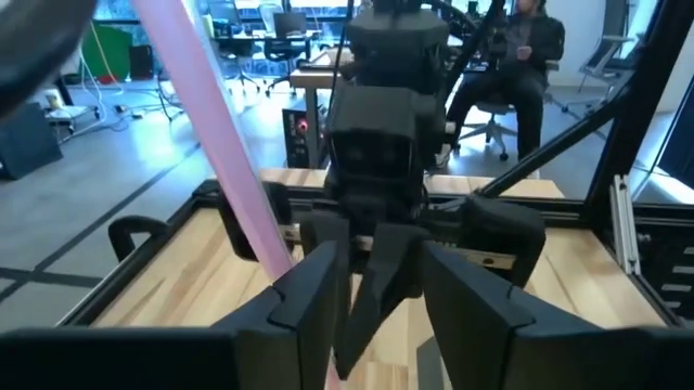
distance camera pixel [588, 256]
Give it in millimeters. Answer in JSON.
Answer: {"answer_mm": 554}
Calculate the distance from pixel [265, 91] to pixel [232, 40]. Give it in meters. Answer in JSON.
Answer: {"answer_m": 0.69}
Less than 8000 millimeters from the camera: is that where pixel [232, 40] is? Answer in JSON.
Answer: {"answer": true}
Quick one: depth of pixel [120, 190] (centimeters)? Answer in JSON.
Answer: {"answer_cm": 259}
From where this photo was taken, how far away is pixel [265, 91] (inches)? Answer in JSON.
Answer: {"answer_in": 176}
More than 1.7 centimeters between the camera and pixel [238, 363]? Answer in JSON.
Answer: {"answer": true}
